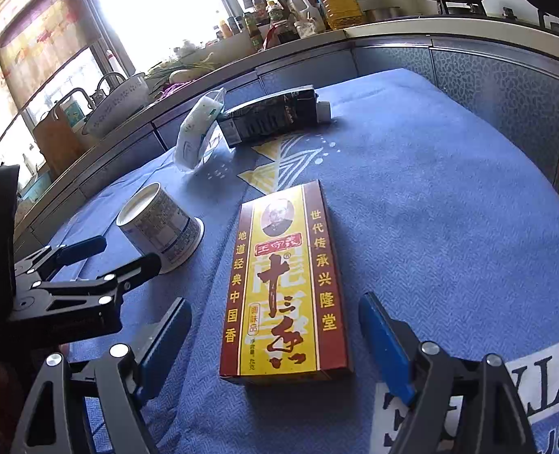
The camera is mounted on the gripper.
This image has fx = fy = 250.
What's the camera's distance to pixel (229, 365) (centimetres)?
9.8 centimetres

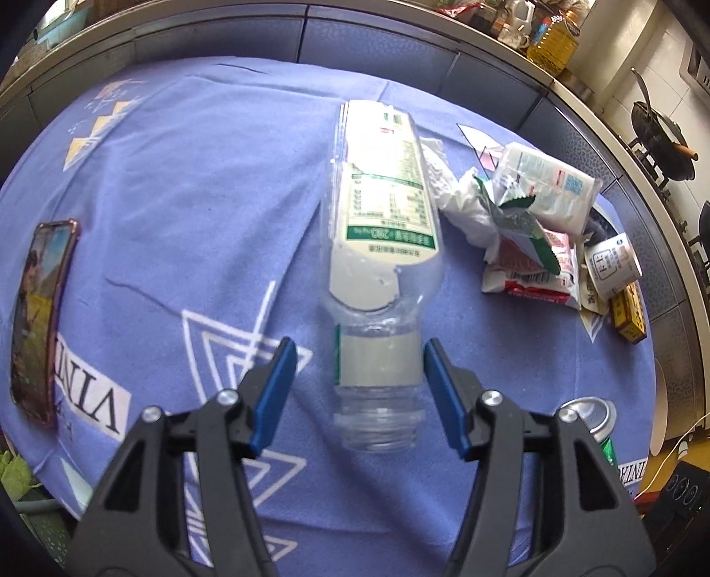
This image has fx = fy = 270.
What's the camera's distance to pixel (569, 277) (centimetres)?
15.7 centimetres

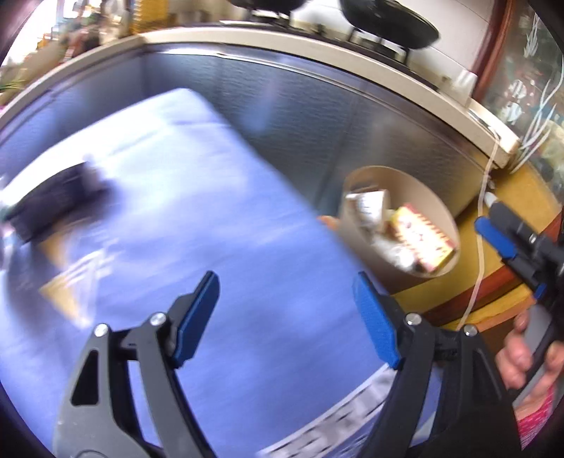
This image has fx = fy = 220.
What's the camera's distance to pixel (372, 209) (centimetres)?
29.0 centimetres

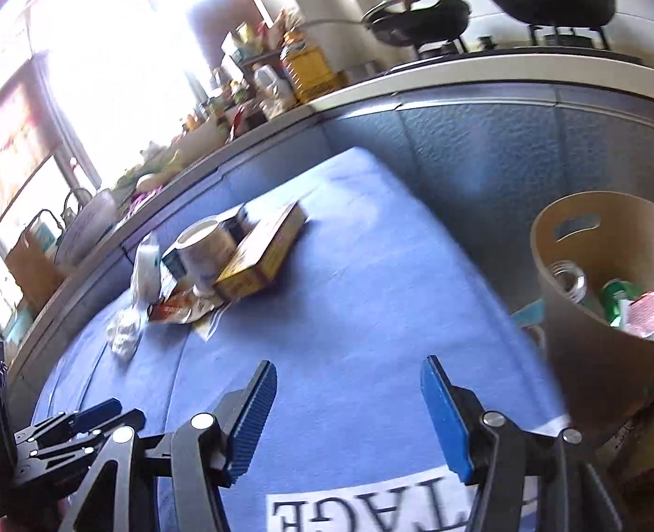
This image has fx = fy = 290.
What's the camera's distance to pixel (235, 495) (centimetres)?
11.5 centimetres

